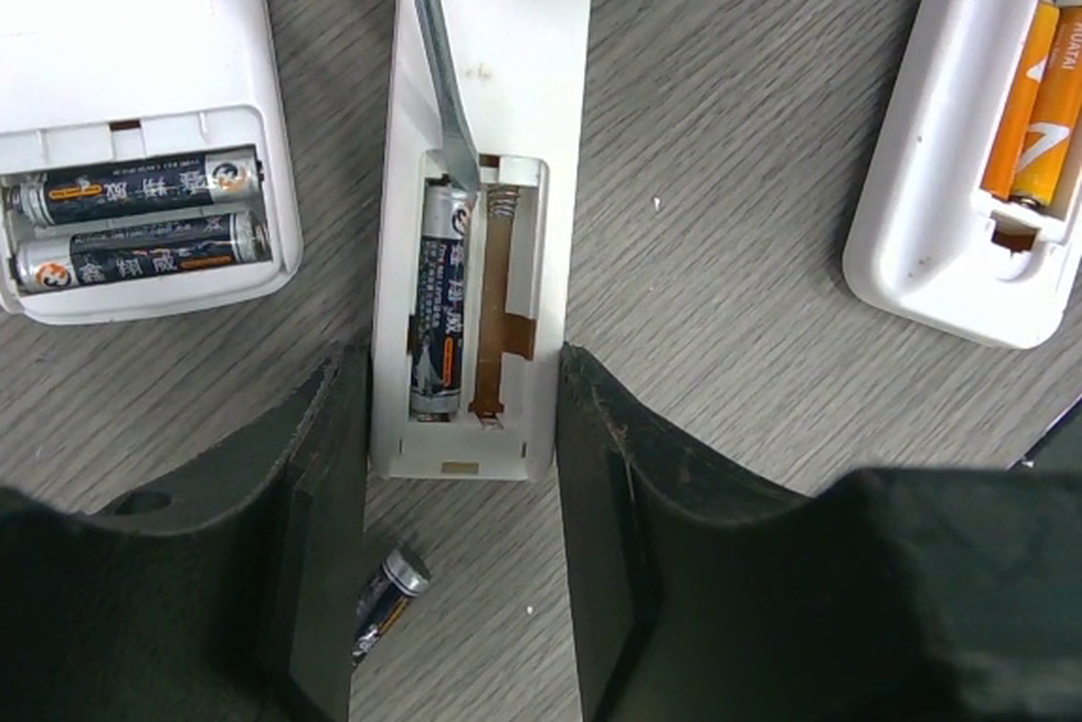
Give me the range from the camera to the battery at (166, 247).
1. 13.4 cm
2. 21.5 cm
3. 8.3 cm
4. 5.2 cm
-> 1
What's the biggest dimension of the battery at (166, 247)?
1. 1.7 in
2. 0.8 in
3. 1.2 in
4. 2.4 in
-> 1
